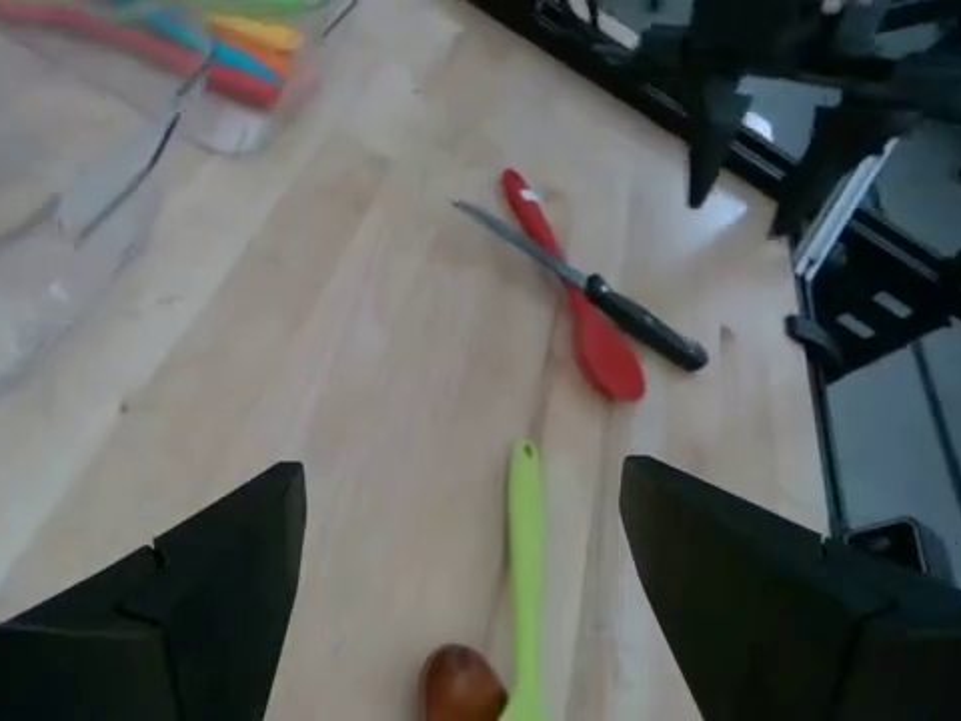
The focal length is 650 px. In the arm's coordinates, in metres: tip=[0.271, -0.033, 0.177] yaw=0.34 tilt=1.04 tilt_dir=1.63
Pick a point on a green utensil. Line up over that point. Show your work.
Green utensil: pixel (525, 551)
Going straight down, the gripper lands at: (219, 675)
Gap right in the picture: about 0.132 m
Gap up in the picture: about 0.062 m
Picture right, in the arm's axes = (cos(yaw), sin(yaw)) = (cos(0.34), sin(0.34)) = (0.943, 0.333)
Picture up, in the arm's axes = (-sin(yaw), cos(yaw)) = (-0.333, 0.943)
Move = gap right * picture right + gap up * picture up = 0.132 * (0.943, 0.333) + 0.062 * (-0.333, 0.943) = (0.104, 0.102) m
Target = tip + move = (0.271, -0.033) + (0.104, 0.102) = (0.375, 0.069) m
Length of the move = sqrt(0.104^2 + 0.102^2) = 0.146 m
Lined up before the move (within 0.02 m)? 0.146 >= 0.02, so no
